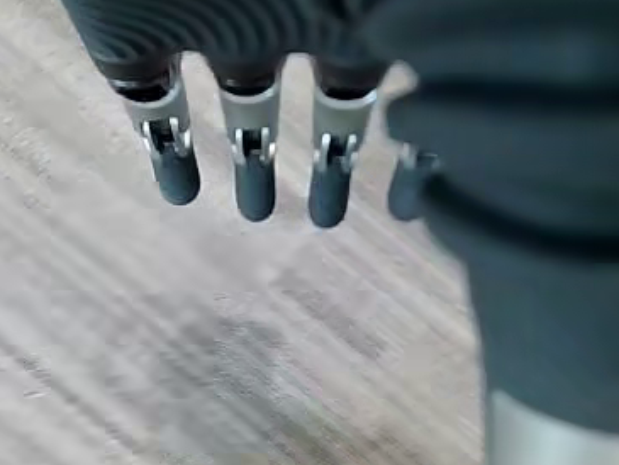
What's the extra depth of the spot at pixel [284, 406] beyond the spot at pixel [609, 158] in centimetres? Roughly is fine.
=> 40 cm
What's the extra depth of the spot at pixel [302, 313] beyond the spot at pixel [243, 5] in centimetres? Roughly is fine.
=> 38 cm
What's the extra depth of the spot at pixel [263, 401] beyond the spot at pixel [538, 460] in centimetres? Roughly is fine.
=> 38 cm
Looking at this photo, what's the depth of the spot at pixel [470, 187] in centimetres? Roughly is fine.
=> 6 cm
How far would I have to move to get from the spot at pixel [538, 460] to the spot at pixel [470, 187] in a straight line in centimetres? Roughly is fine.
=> 4 cm
